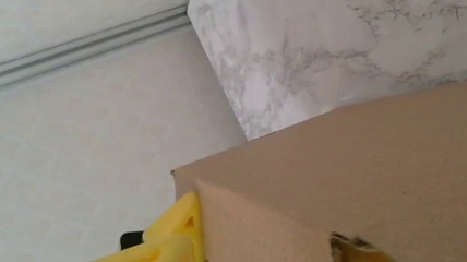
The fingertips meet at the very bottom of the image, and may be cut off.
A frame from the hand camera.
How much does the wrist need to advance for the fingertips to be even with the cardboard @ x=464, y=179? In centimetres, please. 1.0 centimetres.
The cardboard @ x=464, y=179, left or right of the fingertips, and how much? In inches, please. Right: 1.8 inches.
